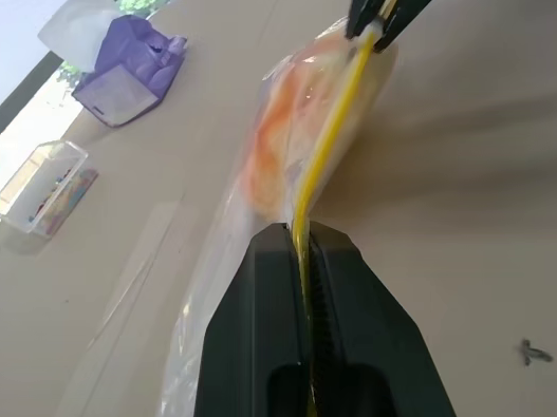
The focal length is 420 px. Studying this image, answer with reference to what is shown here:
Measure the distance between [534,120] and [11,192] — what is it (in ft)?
1.49

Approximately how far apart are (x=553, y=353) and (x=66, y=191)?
389mm

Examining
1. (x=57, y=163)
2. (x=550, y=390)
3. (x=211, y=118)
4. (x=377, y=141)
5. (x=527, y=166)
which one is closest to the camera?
(x=550, y=390)

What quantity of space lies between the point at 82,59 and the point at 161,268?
26.6 cm

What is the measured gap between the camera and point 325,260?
0.08 metres

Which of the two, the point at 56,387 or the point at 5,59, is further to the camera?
the point at 5,59

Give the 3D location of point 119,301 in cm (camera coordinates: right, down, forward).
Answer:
(-9.9, 5.8, 25.5)

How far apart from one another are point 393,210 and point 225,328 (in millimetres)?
132

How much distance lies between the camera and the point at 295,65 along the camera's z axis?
18.3cm

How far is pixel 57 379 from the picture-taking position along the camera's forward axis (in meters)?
0.24

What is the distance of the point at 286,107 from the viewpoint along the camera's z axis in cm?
17.8

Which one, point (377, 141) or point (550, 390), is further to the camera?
point (377, 141)

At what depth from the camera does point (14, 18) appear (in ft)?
2.19

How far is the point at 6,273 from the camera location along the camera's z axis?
0.39 metres

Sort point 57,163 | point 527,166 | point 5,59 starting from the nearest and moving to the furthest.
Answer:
point 527,166
point 57,163
point 5,59

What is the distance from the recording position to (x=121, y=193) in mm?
350

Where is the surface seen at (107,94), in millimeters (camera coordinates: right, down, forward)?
(-176, -118, 417)

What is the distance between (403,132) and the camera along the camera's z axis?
206 millimetres

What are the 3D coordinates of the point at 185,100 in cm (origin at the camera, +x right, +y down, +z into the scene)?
(-8.8, -10.2, 38.9)

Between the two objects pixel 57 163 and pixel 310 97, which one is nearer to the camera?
pixel 310 97

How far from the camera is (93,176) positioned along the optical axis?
1.315 ft

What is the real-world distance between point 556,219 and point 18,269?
419 mm
